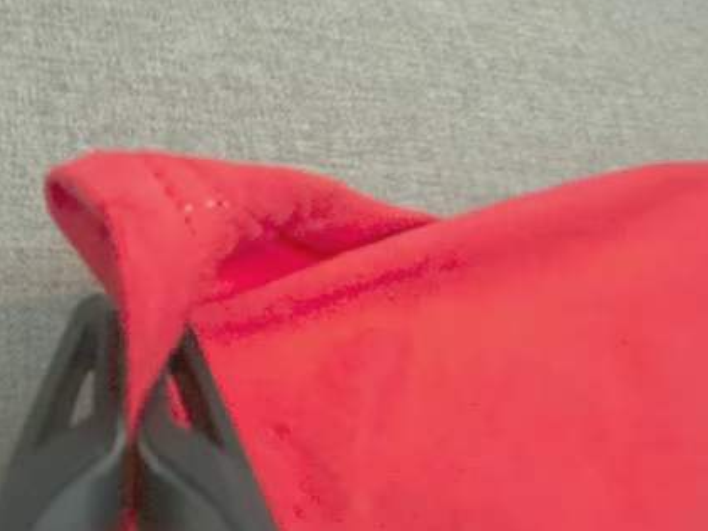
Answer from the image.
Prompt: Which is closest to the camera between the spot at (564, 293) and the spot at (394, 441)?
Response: the spot at (394, 441)

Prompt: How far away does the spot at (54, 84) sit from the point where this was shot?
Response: 5 inches

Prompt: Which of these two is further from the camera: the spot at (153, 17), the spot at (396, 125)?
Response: the spot at (396, 125)

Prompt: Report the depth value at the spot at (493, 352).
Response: 6 inches

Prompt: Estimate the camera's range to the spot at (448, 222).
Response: 7 inches

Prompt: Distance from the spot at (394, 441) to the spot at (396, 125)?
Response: 3 inches

